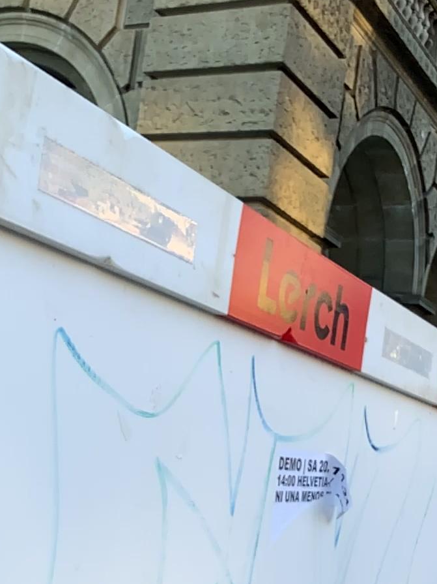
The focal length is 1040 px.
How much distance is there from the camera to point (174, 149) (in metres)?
1.24

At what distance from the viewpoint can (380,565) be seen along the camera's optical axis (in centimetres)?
195

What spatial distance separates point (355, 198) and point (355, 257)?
96 mm

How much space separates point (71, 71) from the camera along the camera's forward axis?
1071 mm

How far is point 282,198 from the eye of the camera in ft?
4.96

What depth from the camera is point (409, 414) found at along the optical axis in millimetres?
2087

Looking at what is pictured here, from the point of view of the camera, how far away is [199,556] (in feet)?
4.42

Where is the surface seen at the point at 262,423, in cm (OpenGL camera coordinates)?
(6, -19, -150)

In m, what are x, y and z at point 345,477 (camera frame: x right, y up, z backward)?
(0.22, -0.32, -1.76)

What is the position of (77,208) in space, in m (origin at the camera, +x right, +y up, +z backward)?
(-0.14, 0.08, -1.06)

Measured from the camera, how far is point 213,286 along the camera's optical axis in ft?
4.33

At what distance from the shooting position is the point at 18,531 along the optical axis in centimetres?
101

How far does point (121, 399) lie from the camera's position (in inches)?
46.3
